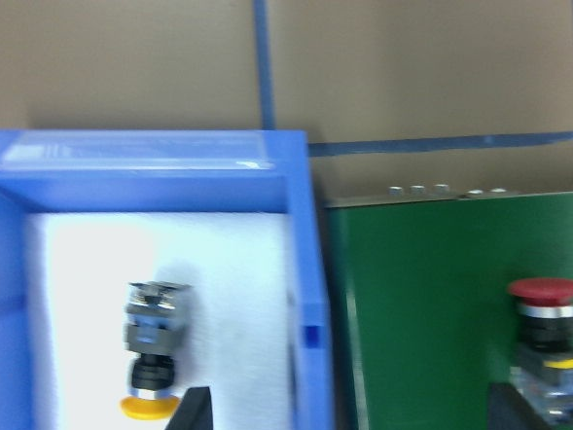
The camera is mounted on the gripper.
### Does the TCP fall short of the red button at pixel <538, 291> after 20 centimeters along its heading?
no

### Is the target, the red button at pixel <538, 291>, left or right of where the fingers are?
right

